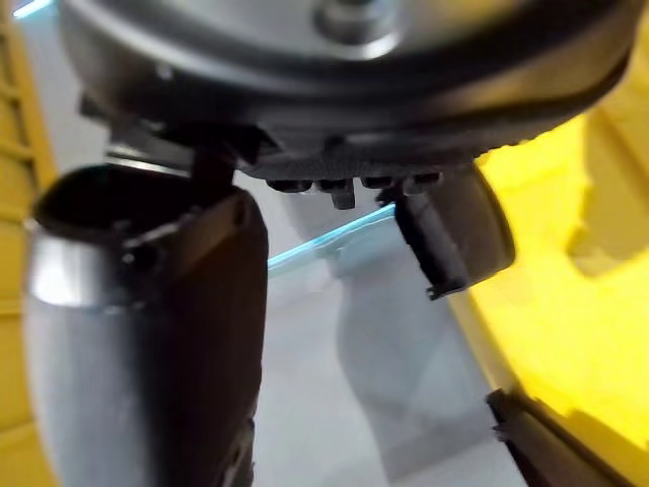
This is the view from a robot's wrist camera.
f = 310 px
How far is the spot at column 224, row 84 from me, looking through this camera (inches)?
around 1.8 in
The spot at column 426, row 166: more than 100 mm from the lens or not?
no
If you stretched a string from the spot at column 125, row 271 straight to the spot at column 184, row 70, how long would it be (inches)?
around 1.2 in
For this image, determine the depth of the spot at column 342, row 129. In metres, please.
around 0.055 m
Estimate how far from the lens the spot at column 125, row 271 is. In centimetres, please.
around 3.9 cm
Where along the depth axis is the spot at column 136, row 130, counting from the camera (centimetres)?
around 5.3 cm
